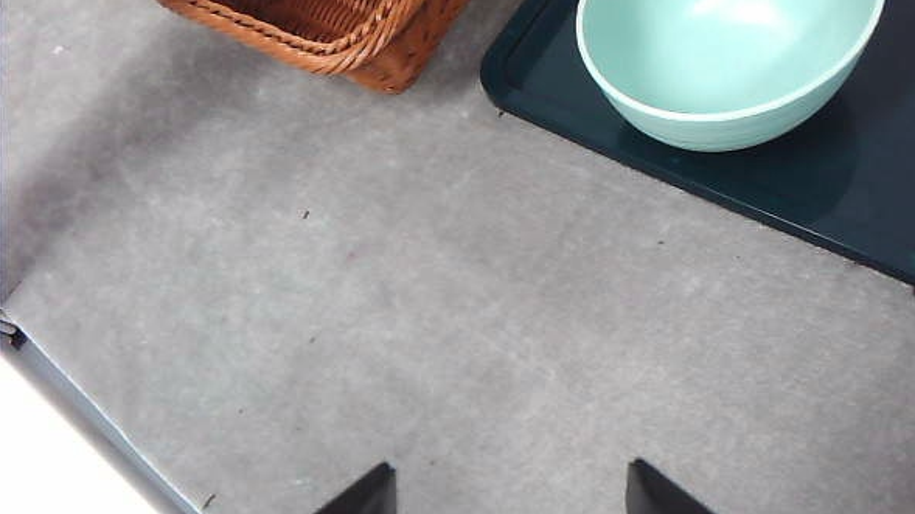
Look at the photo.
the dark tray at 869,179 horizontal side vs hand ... right
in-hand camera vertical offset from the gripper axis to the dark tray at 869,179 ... up 19 mm
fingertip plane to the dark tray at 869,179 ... 193 mm
